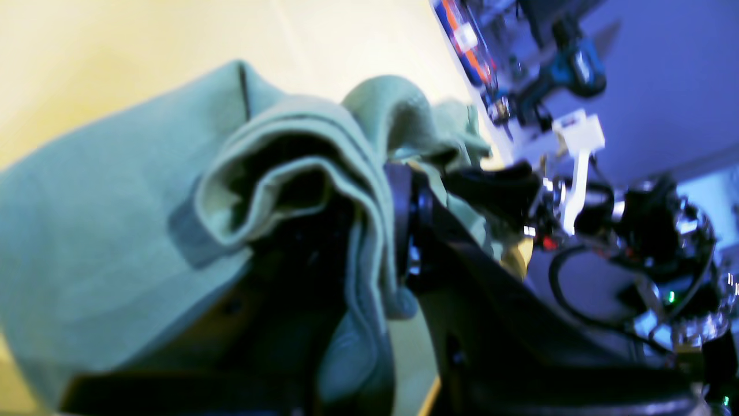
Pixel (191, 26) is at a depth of 15.5 centimetres.
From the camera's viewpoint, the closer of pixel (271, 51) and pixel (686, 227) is pixel (271, 51).
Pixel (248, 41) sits 18.3 centimetres from the camera.
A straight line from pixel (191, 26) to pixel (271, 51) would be 4.8 centimetres long.
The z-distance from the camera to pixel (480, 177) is 30.6 centimetres.
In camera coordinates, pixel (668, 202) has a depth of 28.3 centimetres.
